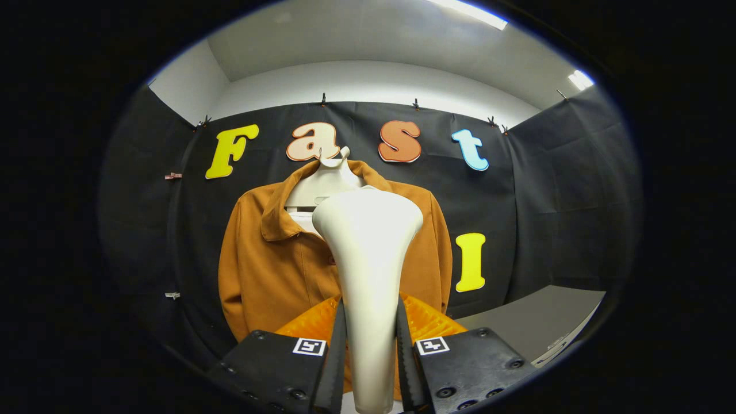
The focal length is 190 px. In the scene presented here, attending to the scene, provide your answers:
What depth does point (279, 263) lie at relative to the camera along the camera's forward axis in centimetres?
25.8

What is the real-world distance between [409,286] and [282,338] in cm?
24.5

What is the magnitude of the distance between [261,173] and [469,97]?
4.897ft

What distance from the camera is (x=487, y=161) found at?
33.99 inches

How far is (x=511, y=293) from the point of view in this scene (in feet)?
2.475

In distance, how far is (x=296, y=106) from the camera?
0.780 metres

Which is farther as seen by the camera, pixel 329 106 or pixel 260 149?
pixel 329 106

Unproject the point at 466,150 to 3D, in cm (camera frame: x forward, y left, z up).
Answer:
(85.5, -50.3, 39.3)

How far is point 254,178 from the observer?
689 millimetres

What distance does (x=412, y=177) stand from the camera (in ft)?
2.631

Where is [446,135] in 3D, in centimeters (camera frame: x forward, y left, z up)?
(86.0, -39.5, 47.9)

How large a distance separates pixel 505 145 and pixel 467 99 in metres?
0.496

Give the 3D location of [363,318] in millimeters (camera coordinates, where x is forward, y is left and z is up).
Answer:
(101, 5, -74)

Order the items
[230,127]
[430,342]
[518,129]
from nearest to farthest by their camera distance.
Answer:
[430,342] → [230,127] → [518,129]

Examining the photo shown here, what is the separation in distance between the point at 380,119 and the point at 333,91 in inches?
15.63

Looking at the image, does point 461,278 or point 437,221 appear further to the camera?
point 461,278

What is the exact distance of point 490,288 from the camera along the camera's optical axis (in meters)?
0.757

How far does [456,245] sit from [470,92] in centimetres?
135.2

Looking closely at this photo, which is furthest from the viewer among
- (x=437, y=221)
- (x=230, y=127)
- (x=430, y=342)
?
(x=230, y=127)

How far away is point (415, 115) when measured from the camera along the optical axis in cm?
86.6

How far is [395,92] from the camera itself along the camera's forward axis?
0.915 meters

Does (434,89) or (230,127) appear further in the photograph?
(434,89)

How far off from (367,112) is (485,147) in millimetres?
699
